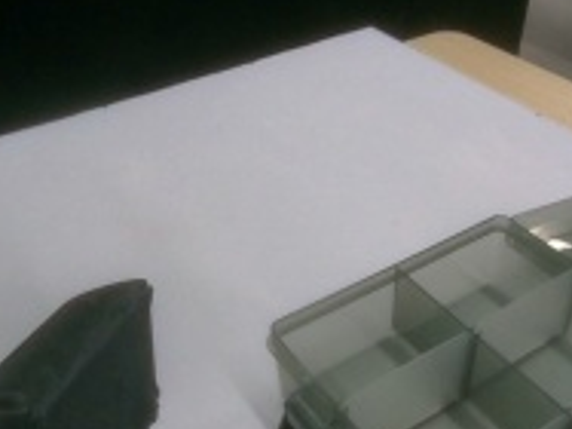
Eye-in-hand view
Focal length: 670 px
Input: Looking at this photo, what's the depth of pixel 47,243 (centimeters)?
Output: 37.5
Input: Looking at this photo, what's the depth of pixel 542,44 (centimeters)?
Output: 218.6
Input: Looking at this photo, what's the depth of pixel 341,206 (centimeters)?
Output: 39.1
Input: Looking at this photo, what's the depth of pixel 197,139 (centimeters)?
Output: 45.9
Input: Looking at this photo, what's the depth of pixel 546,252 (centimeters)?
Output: 28.9
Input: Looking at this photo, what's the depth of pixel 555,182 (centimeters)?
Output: 40.2
